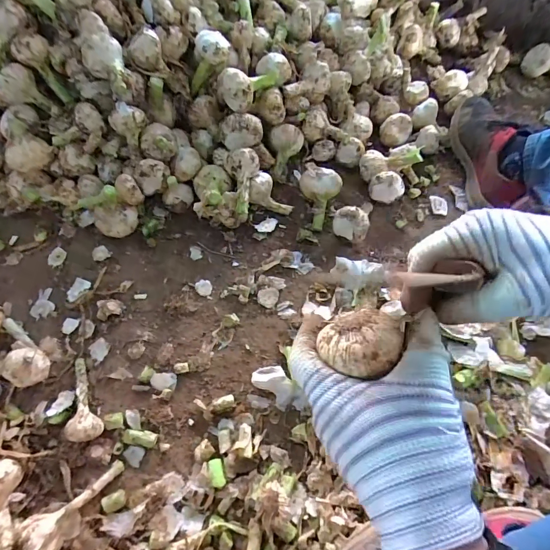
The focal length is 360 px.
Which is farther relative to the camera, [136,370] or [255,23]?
[255,23]

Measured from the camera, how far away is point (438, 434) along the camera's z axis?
0.578 feet

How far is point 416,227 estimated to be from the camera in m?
0.607

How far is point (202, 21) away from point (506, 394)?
0.698 m

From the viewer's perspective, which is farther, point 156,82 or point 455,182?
point 455,182

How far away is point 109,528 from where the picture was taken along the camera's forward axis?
0.399m

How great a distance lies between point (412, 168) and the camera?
65.4 centimetres

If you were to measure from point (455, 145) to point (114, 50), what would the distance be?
0.603 metres

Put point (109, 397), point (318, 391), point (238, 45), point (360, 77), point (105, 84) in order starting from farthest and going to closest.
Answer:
point (360, 77) > point (238, 45) > point (105, 84) > point (109, 397) > point (318, 391)

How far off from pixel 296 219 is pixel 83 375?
1.276 ft

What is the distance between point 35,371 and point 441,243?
490 millimetres

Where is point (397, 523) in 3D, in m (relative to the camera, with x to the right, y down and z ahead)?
(0.060, 0.121, 0.174)

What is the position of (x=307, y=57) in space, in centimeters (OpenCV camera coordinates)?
(5.6, -37.1, 60.5)

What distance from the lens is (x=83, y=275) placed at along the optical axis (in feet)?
1.784

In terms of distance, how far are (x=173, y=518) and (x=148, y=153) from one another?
49.8 centimetres

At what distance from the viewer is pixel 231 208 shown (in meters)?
0.552

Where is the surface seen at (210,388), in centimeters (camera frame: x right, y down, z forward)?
(-8.8, 15.4, 48.1)

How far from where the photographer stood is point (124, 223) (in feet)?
1.799

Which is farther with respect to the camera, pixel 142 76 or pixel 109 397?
pixel 142 76

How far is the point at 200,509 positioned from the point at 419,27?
38.99 inches

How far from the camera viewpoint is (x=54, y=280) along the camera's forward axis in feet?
1.762

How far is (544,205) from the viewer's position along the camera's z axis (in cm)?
58.1

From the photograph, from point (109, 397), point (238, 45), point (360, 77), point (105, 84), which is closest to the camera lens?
point (109, 397)
